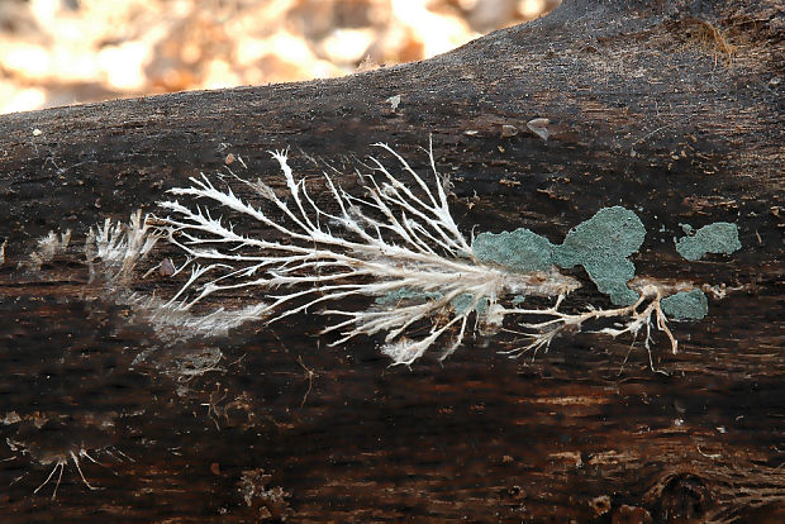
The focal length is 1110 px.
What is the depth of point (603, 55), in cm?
22.4
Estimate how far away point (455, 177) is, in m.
0.20
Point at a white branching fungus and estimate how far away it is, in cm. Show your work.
Pixel: (371, 262)
Opposite edges: (155, 220), (675, 342)
Size in pixels = sqrt((675 - 155)^2 + (342 - 220)^2) = 534 px
Real size: about 9.5 cm
Depth = focal length * real size / size in pixels = 1110 * 9.5 / 534 = 19.7 cm
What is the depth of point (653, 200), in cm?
19.9
